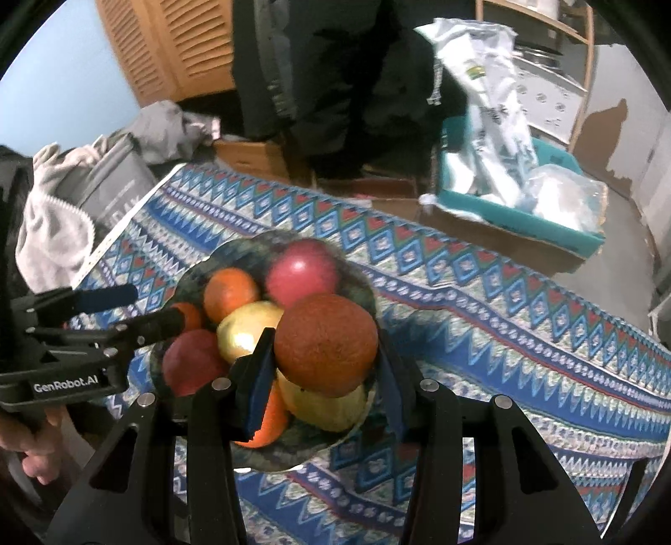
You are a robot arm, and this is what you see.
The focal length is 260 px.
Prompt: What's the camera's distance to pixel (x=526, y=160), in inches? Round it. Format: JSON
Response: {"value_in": 13}

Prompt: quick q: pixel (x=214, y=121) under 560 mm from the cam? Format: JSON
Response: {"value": false}

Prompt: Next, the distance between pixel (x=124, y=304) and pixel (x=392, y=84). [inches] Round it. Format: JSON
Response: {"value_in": 22}

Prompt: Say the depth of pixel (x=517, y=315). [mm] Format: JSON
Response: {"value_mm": 212}

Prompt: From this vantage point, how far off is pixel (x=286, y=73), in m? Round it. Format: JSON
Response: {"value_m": 0.38}

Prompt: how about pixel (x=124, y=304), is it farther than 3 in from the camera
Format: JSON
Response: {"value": true}

